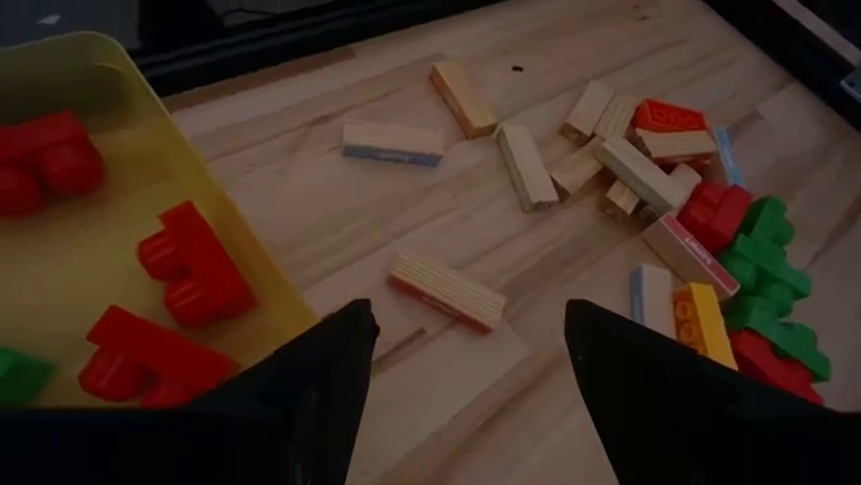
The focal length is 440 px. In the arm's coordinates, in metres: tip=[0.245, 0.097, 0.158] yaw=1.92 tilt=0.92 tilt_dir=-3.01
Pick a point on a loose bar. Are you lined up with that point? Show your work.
Loose bar: pixel (447, 291)
Spot straight below the gripper: (373, 424)
Gap right in the picture ≈ 0.038 m
Gap up in the picture ≈ 0.079 m
Picture right, in the arm's axes = (cos(yaw), sin(yaw)) = (cos(1.92), sin(1.92)) = (-0.342, 0.940)
Picture up, in the arm's axes = (-sin(yaw), cos(yaw)) = (-0.940, -0.342)
Move = gap right · picture right + gap up · picture up = 0.038 · (-0.342, 0.940) + 0.079 · (-0.940, -0.342) = (-0.087, 0.009) m
New position = tip + move = (0.245, 0.097) + (-0.087, 0.009) = (0.158, 0.106) m
Length of the move = √((-0.087)² + 0.009²) = 0.087 m
Lined up (within 0.02 m)? 0.087 ≥ 0.02, so no
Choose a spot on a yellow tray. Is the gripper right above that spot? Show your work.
Yellow tray: pixel (81, 243)
Spot straight below the gripper: (373, 424)
Gap right in the picture ≈ -0.178 m
Gap up in the picture ≈ 0.090 m
Picture right, in the arm's axes = (cos(yaw), sin(yaw)) = (cos(1.92), sin(1.92)) = (-0.342, 0.940)
Picture up, in the arm's axes = (-sin(yaw), cos(yaw)) = (-0.940, -0.342)
Move = gap right · picture right + gap up · picture up = -0.178 · (-0.342, 0.940) + 0.090 · (-0.940, -0.342) = (-0.024, -0.198) m
New position = tip + move = (0.245, 0.097) + (-0.024, -0.198) = (0.221, -0.101) m
Length of the move = √((-0.024)² + (-0.198)²) = 0.199 m
Lined up (within 0.02 m)? 0.199 ≥ 0.02, so no
